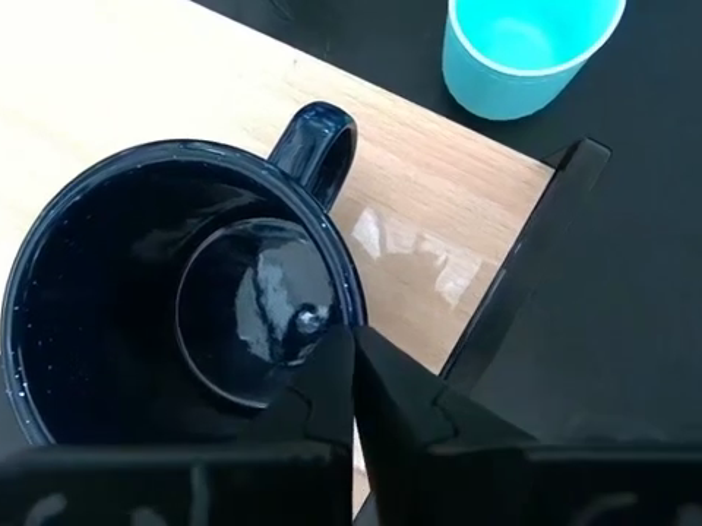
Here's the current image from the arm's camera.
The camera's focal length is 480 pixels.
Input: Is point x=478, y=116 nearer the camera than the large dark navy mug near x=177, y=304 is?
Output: no
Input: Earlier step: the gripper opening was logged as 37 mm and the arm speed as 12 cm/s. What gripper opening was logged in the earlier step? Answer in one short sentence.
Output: The gripper opening was logged as 37 mm.
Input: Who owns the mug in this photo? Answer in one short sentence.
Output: I can't tell who owns the mug from the photo.
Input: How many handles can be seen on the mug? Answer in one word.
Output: One
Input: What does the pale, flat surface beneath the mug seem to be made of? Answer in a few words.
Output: Light-coloured wood.
